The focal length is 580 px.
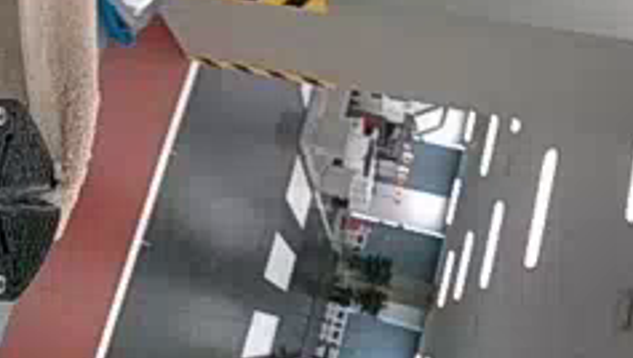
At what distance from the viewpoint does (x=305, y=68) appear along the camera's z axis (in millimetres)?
2801

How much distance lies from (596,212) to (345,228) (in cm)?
1010.0

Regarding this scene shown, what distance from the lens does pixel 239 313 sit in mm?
5736

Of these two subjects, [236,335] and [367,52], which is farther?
[236,335]

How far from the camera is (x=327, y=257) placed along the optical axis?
13.080 m

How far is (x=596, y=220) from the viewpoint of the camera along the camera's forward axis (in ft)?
15.243

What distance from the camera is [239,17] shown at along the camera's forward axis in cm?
248.9

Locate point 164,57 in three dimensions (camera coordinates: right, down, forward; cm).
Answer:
(-74.6, -59.3, 278.0)

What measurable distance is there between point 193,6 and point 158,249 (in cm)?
144.5

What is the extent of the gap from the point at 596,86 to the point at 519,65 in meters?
0.306

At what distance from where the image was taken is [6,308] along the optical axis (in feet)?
6.359

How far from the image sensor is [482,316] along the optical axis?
26.326 ft

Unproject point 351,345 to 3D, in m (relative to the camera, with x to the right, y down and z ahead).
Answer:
(0.884, 4.465, 15.559)

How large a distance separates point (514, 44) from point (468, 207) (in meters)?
10.331

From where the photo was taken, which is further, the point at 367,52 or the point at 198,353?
the point at 198,353

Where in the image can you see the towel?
(57, 38)

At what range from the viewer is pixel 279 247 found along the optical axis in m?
7.151

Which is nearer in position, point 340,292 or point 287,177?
point 287,177
